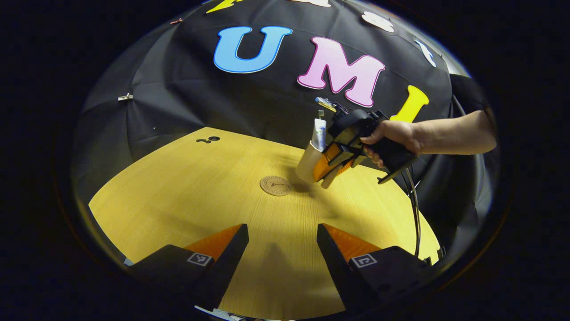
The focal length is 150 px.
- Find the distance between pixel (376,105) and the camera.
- 52.2 centimetres
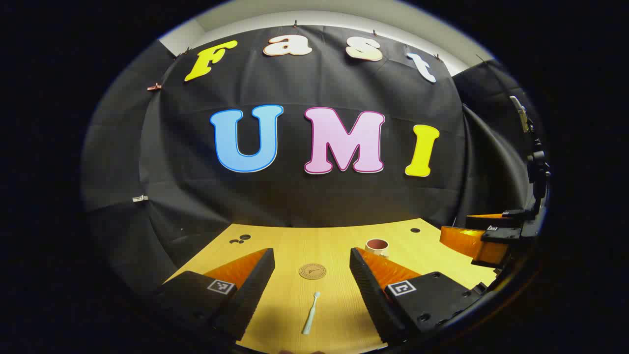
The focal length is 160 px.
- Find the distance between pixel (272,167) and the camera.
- 64.8 centimetres
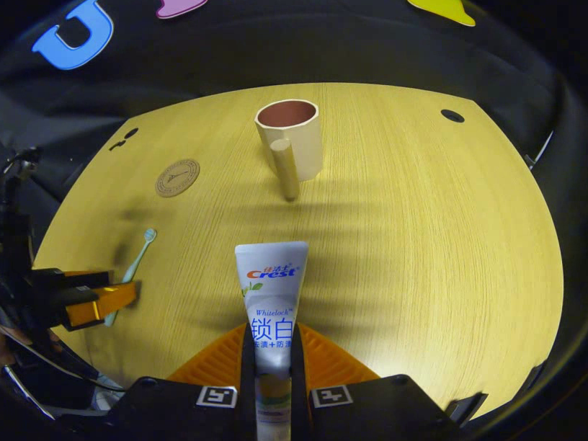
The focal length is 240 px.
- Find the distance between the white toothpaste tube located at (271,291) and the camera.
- 12.7 centimetres
